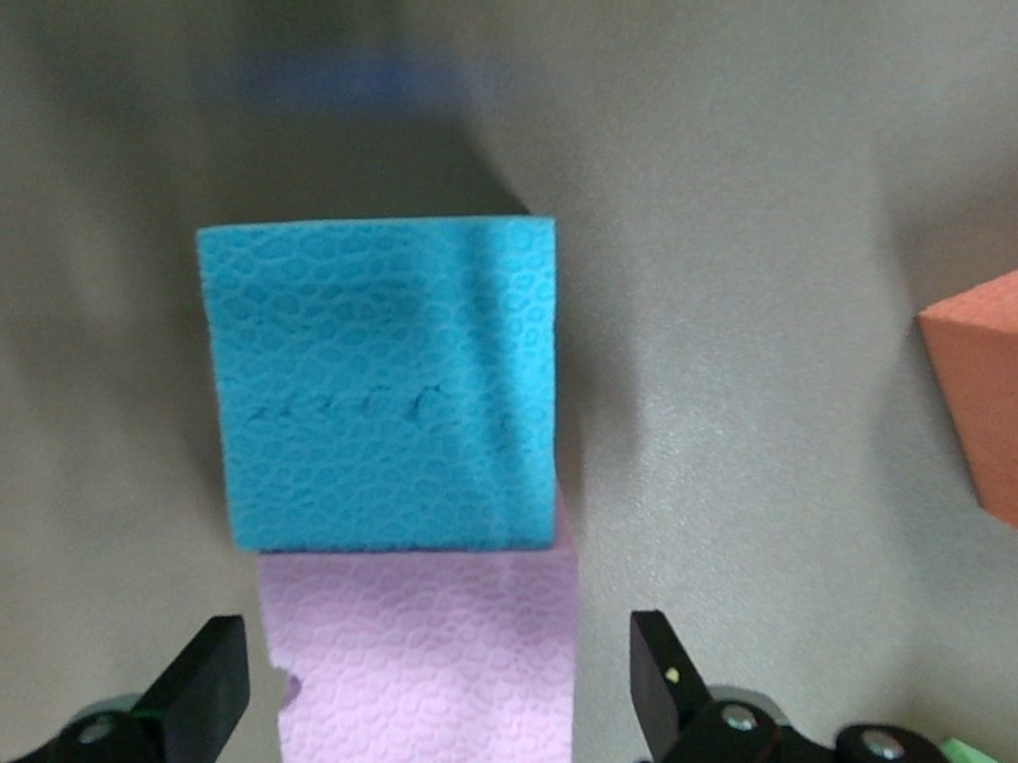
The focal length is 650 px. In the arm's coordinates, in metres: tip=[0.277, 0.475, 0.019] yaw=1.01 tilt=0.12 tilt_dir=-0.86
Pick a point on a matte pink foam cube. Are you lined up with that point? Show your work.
Matte pink foam cube: at (428, 659)
Where the gripper would land: (439, 620)
Offset right in the image ≈ 0.002 m
Offset up in the image ≈ 0.014 m (measured in the arm's xy plane; from this camera angle, the point appears below the landing spot)
Image right, in the arm's axes = (cos(yaw), sin(yaw)) = (cos(1.01), sin(1.01)) = (0.532, 0.847)
Image up, in the arm's axes = (-sin(yaw), cos(yaw)) = (-0.847, 0.532)
Move = offset right · image right + offset up · image up = 0.002 · (0.532, 0.847) + 0.014 · (-0.847, 0.532) = (-0.011, 0.009) m
Goal = tip + move = (0.277, 0.475) + (-0.011, 0.009) = (0.266, 0.484) m
Distance to move = √((-0.011)² + 0.009²) = 0.014 m
Lined up (within 0.02 m)? 0.014 < 0.02, so yes
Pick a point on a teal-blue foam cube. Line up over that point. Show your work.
Teal-blue foam cube: at (383, 381)
Where the gripper would land: (439, 620)
Offset right in the image ≈ -0.006 m
Offset up in the image ≈ 0.070 m
Image right, in the arm's axes = (cos(yaw), sin(yaw)) = (cos(1.01), sin(1.01)) = (0.532, 0.847)
Image up, in the arm's axes = (-sin(yaw), cos(yaw)) = (-0.847, 0.532)
Move = offset right · image right + offset up · image up = -0.006 · (0.532, 0.847) + 0.070 · (-0.847, 0.532) = (-0.062, 0.032) m
Goal = tip + move = (0.277, 0.475) + (-0.062, 0.032) = (0.215, 0.507) m
Distance to move = √((-0.062)² + 0.032²) = 0.070 m
Lined up already (within 0.02 m)? 0.070 ≥ 0.02, so no
